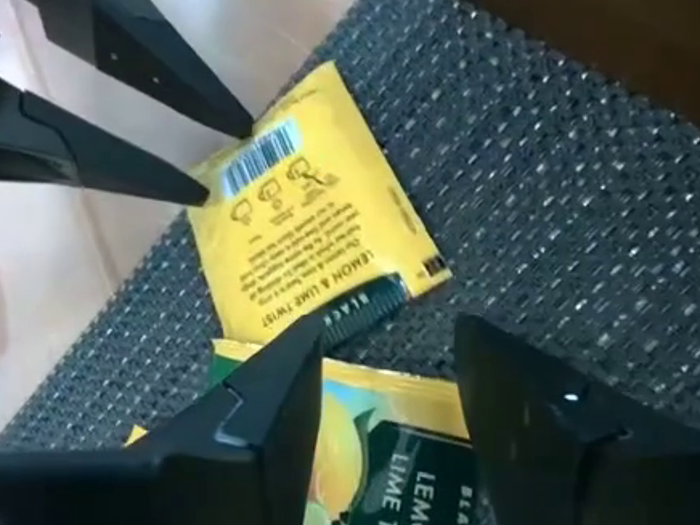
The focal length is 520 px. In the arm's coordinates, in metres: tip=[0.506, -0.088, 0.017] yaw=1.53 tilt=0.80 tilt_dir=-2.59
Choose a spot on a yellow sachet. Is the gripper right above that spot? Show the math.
Yellow sachet: at (307, 225)
Where the gripper would land: (431, 350)
Error right in the picture ≈ -0.032 m
Error up in the picture ≈ 0.035 m
Picture right, in the arm's axes = (cos(yaw), sin(yaw)) = (cos(1.53), sin(1.53)) = (0.041, 0.999)
Picture up, in the arm's axes = (-sin(yaw), cos(yaw)) = (-0.999, 0.041)
Move = error right * picture right + error up * picture up = -0.032 * (0.041, 0.999) + 0.035 * (-0.999, 0.041) = (-0.036, -0.031) m
Goal = tip + move = (0.506, -0.088) + (-0.036, -0.031) = (0.470, -0.119) m
Distance to move = sqrt((-0.036)^2 + (-0.031)^2) = 0.048 m
Lined up (within 0.02 m)? 0.048 >= 0.02, so no
